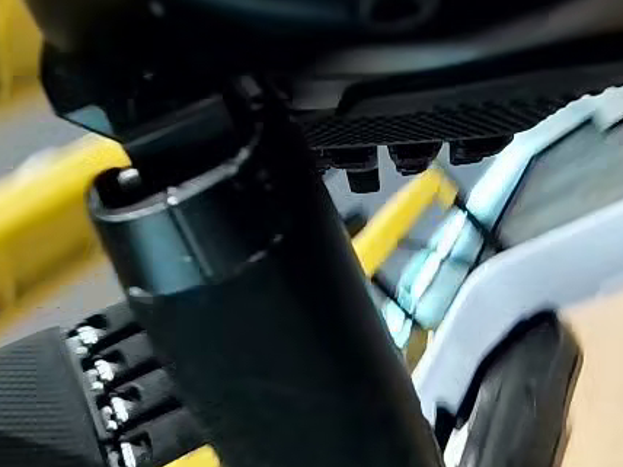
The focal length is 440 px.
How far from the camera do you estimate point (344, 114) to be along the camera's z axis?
0.07 metres

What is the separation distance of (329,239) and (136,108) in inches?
1.23

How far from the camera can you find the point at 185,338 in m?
0.06

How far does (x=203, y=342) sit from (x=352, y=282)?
2.3cm

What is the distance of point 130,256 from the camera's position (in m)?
0.06

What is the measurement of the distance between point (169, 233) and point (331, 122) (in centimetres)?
3.2

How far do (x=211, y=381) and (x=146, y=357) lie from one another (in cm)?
16.0

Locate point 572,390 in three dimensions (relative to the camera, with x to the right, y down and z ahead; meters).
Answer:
(0.261, 0.157, 0.407)

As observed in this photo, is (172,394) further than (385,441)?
Yes

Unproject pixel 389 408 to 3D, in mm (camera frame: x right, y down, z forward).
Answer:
(13, 28, 68)

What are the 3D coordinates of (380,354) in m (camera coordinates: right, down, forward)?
(0.011, 0.019, 0.067)

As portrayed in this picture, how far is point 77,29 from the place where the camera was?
5.9 centimetres

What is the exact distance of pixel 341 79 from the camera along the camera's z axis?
61mm

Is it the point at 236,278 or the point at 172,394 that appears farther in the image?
the point at 172,394

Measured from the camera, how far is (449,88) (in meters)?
0.06

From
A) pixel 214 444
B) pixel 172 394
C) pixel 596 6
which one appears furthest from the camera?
pixel 172 394

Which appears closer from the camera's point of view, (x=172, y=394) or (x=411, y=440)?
(x=411, y=440)

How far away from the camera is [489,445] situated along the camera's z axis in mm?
415

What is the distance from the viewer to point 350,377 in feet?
0.21

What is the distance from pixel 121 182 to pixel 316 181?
1.07 inches

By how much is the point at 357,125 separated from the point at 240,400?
0.157ft

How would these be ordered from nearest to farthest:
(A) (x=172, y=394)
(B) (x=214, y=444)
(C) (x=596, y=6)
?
(C) (x=596, y=6) < (B) (x=214, y=444) < (A) (x=172, y=394)

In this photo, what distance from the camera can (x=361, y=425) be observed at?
6.7 centimetres
